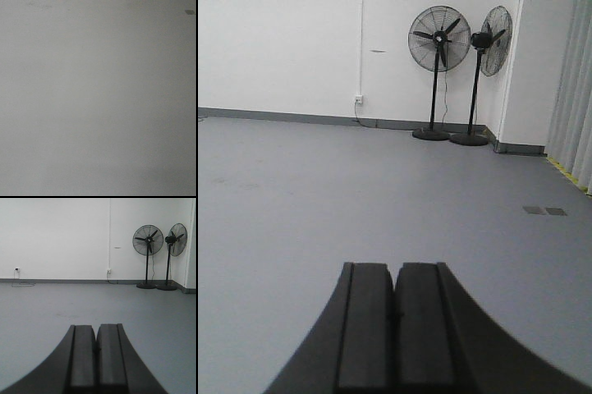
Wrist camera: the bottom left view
Distance of the spot at pixel (x=69, y=356) from the lens? Report lengths in centimeters. No need to be exact. Say it as you would aloud. Answer: ten centimetres
Tell me the distance between the camera and the white wall at (x=51, y=235). Report lengths in centimeters. No need to be exact. Say it as you would aloud. Answer: four hundred thirteen centimetres
Which one is farther, camera-wise: the spot at pixel (x=138, y=357) or the spot at pixel (x=15, y=250)? Answer: the spot at pixel (x=15, y=250)
The spot at pixel (x=185, y=252) or the spot at pixel (x=46, y=240), farther from camera? Answer: the spot at pixel (x=46, y=240)
How far is the spot at pixel (x=188, y=282) from where the picture was taken? Report lengths in centimeters. No need to be exact. Say it as you would aloud. Answer: three hundred fifty-four centimetres
